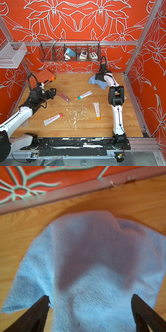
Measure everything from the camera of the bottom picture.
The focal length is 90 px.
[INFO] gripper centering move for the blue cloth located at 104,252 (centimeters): right by 1.7 / up by 2.8
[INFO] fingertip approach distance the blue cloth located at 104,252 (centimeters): 4.2
